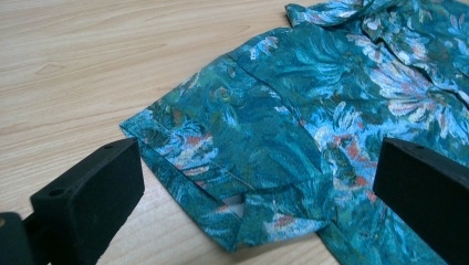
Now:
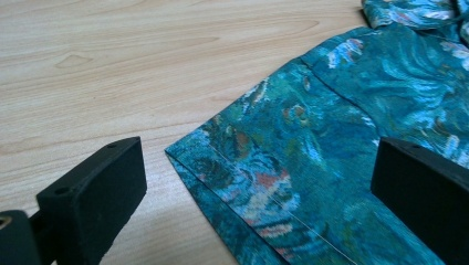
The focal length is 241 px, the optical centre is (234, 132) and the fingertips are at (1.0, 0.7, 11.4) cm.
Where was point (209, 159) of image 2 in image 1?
[151, 128]
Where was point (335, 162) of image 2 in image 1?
[248, 126]
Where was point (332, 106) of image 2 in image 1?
[250, 87]
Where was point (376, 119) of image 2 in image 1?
[281, 93]
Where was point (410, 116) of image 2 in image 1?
[313, 90]
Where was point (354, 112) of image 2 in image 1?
[264, 89]
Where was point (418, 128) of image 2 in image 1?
[318, 99]
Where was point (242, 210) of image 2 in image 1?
[174, 160]
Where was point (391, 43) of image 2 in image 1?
[301, 38]
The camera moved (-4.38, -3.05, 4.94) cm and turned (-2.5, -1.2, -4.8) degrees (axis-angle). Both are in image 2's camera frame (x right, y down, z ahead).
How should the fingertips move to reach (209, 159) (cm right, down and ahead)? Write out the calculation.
In image 1: (151, 128)
Lens distortion: small
Corrected for the turn = (151, 128) rotated by (2.5, 1.2, 4.8) degrees = (157, 111)
Shift in x = 157 − 209 = -52 px
Pixels from centre = 157 − 234 = -77 px
Depth = (focal length × move right − pixels from centre × move ahead) ÷ shift = (241 × (-4.38) − (-77) × 4.94) ÷ (-52) = (-1055.58 − (-380.38)) ÷ (-52) = -675.2 ÷ (-52) = 13.0 cm
Right of the camera = (x − centre x) × depth ÷ focal length = (209 − 234) × 13.0 ÷ 241 = -1.3 cm
Down from the camera = (y − centre y) × depth ÷ focal length = (159 − 132) × 13.0 ÷ 241 = 1.5 cm
From the fingertips = (right, down, depth) − fingertips = (-1.3, 1.5, 13.0) − (1.0, 0.7, 11.4) = (-2.3, 0.8, 1.6) cm
Would closing now pinch that exact spot? maybe
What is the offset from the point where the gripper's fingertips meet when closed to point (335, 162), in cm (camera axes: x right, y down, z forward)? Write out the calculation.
In image 1: (248, 126)
Lens distortion: small
Corrected for the turn = (248, 126) rotated by (2.5, 1.2, 4.8) degrees = (254, 117)
Shift in x = 254 − 335 = -81 px
Pixels from centre = 254 − 234 = 20 px
Depth = (focal length × move right − pixels from centre × move ahead) ÷ shift = (241 × (-4.38) − 20 × 4.94) ÷ (-81) = (-1055.58 − 98.8) ÷ (-81) = -1154.38 ÷ (-81) = 14.3 cm
Right of the camera = (x − centre x) × depth ÷ focal length = (335 − 234) × 14.3 ÷ 241 = 6.0 cm
Down from the camera = (y − centre y) × depth ÷ focal length = (162 − 132) × 14.3 ÷ 241 = 1.8 cm
From the fingertips = (right, down, depth) − fingertips = (6.0, 1.8, 14.3) − (1.0, 0.7, 11.4) = (5.0, 1.1, 2.9) cm
Would closing now pinch that exact spot? no
